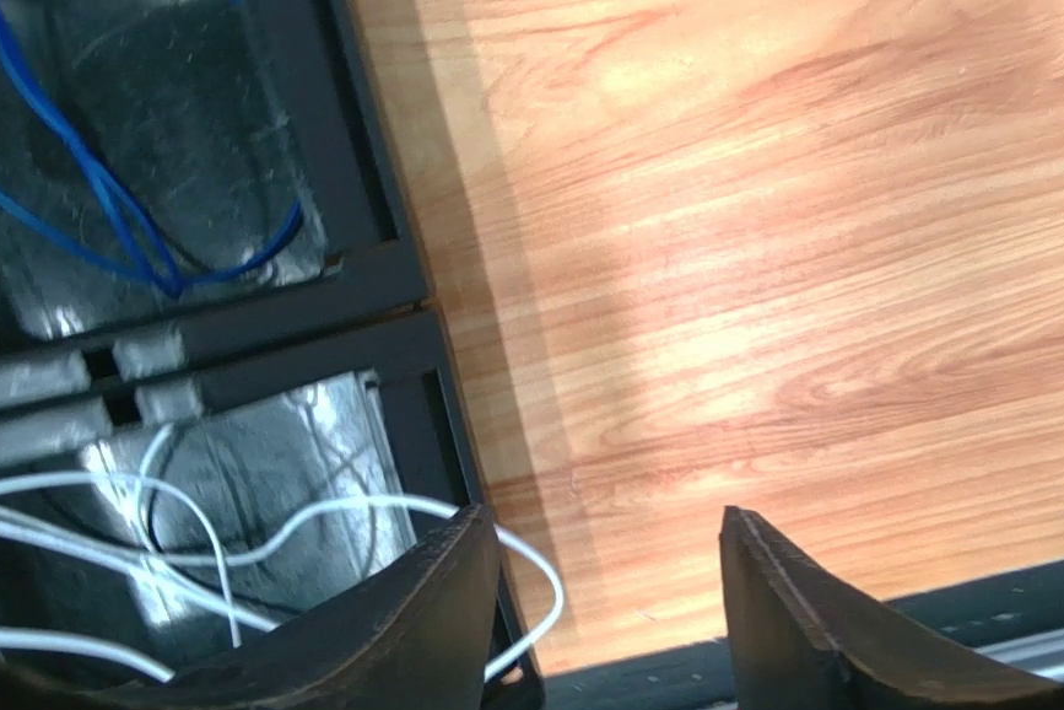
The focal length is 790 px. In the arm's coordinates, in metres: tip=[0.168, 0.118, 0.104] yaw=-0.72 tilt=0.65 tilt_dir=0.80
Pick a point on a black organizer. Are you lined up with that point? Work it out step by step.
Black organizer: pixel (39, 394)
Where the gripper would land if lowered straight down: (599, 425)
Offset right in the image ≈ -0.110 m
Offset up in the image ≈ 0.025 m
Image right, in the arm's axes = (cos(yaw), sin(yaw)) = (cos(-0.72), sin(-0.72)) = (0.752, -0.659)
Image up, in the arm's axes = (-sin(yaw), cos(yaw)) = (0.659, 0.752)
Move = offset right × image right + offset up × image up = -0.110 × (0.752, -0.659) + 0.025 × (0.659, 0.752) = (-0.066, 0.091) m
New position = tip + move = (0.168, 0.118) + (-0.066, 0.091) = (0.102, 0.209) m
Distance to move = √((-0.066)² + 0.091²) = 0.112 m
Lined up (within 0.02 m)? 0.112 ≥ 0.02, so no
